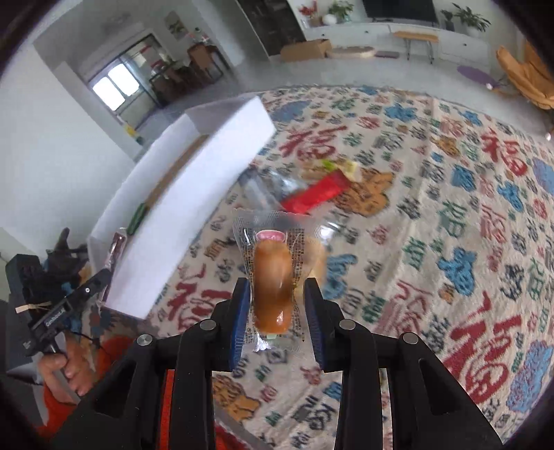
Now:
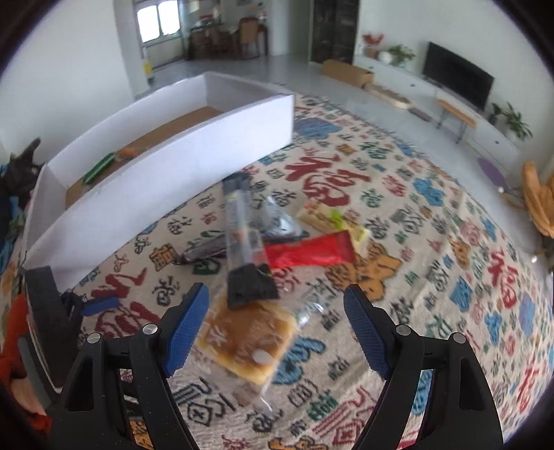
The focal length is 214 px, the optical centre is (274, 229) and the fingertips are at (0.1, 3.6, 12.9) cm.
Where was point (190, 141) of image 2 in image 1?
[200, 161]
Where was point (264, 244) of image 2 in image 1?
[281, 204]
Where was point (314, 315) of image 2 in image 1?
[338, 237]
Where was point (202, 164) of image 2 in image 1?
[217, 174]
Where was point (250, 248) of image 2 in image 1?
[271, 208]
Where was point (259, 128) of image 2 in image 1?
[245, 131]
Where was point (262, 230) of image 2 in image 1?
[277, 196]
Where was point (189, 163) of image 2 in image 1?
[207, 177]
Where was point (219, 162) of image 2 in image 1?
[228, 167]
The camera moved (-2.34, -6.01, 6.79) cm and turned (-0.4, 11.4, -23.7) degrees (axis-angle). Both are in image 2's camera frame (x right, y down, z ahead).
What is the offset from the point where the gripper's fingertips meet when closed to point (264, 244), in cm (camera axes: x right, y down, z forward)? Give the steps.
Same point in image 1: (281, 204)
Lens distortion: small
Without the rotation = (281, 204) rotated by (0.4, -11.4, 23.7) degrees = (249, 199)
Disparity in y = 199 - 244 = -45 px
Pixels from centre = 199 - 229 = -30 px
Depth = (focal length × move down - pixels from centre × move ahead) / disparity = (214 × (-6.01) - (-30) × 6.79) / (-45) = (-1286.14 - (-203.7)) / (-45) = -1082.44 / (-45) = 24.1 cm
Right of the camera = (x - centre x) × depth / focal length = (264 - 274) × 24.1 / 214 = -1.1 cm
Down from the camera = (y - centre y) × depth / focal length = (244 - 229) × 24.1 / 214 = 1.7 cm
Offset = (right, down, depth) - fingertips = (-1.1, 1.7, 24.1) - (0.1, 3.6, 12.9) = (-1.2, -1.9, 11.2) cm
If I closed now, would that point be between the fingertips? no
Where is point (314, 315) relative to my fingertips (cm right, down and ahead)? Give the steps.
Same point in image 1: (338, 237)
Lens distortion: too large to triangulate
Depth by eye ≈ 20.7 cm
Right of the camera ≈ 4.2 cm
Down from the camera ≈ 9.0 cm
Offset = (right, down, depth) - fingertips = (4.2, 9.0, 20.7) - (0.1, 3.6, 12.9) = (4.1, 5.4, 7.8) cm
If I closed now, would that point be between the fingertips? no
